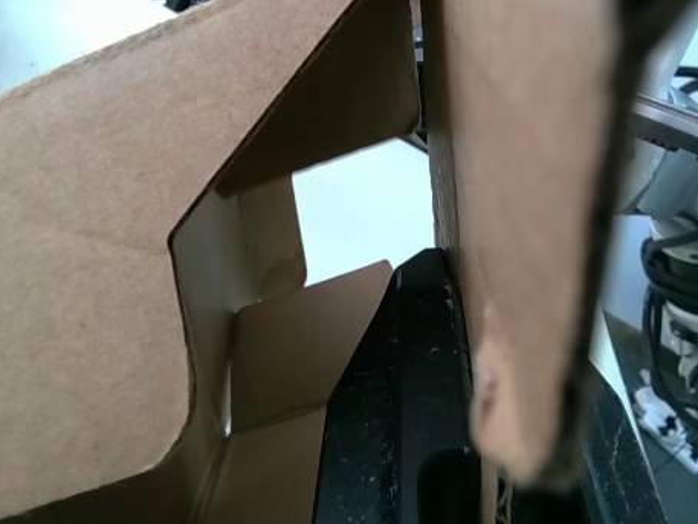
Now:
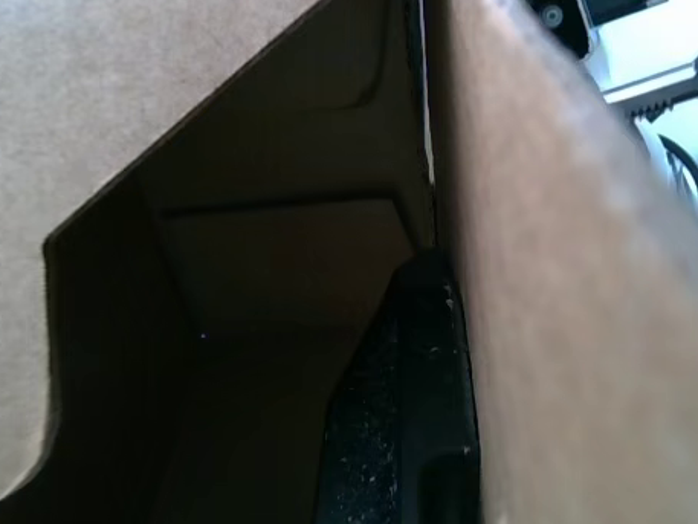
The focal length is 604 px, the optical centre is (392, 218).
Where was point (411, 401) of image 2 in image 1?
on the gripper
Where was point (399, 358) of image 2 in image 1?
on the gripper
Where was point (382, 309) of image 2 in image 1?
on the gripper
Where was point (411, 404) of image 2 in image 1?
on the gripper
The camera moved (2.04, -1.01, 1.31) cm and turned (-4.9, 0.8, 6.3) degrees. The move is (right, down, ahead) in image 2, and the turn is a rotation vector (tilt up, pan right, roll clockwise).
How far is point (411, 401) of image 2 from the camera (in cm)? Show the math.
Same point in image 1: it moves with the camera, so can't triangulate
Depth ≈ 6.2 cm
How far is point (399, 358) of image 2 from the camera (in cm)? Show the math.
Same point in image 1: it moves with the camera, so can't triangulate
Depth ≈ 6.6 cm
